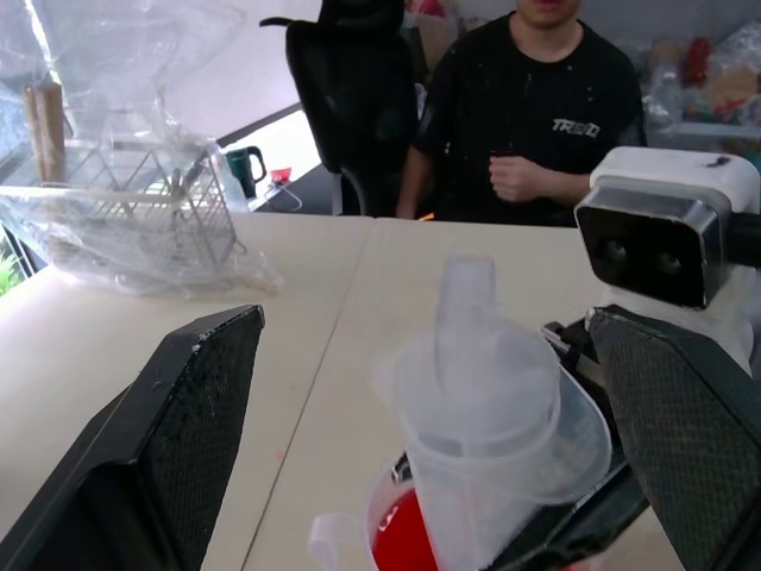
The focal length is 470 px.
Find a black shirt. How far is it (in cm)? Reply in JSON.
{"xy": [535, 108], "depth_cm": 95.0}
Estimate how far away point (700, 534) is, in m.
0.066
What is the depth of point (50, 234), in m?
0.452
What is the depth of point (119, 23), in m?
0.366
